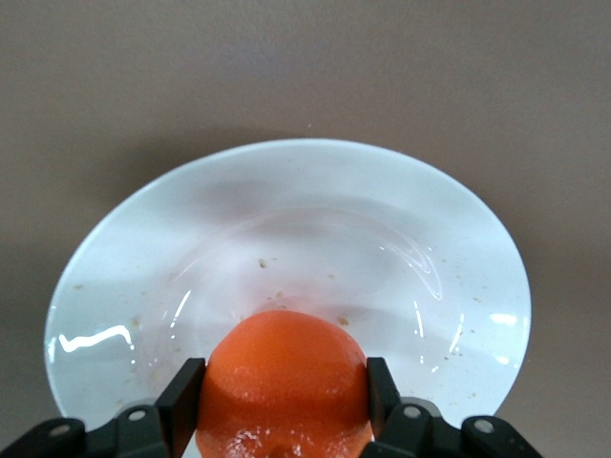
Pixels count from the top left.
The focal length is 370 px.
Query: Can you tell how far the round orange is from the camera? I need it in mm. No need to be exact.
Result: 135
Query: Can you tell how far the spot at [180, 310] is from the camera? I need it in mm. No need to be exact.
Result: 185
